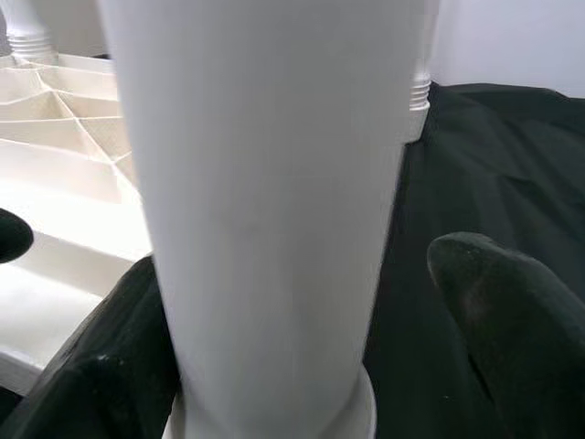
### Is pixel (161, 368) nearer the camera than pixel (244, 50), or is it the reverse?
pixel (244, 50)

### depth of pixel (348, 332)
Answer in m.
0.064

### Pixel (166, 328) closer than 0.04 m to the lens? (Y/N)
N.

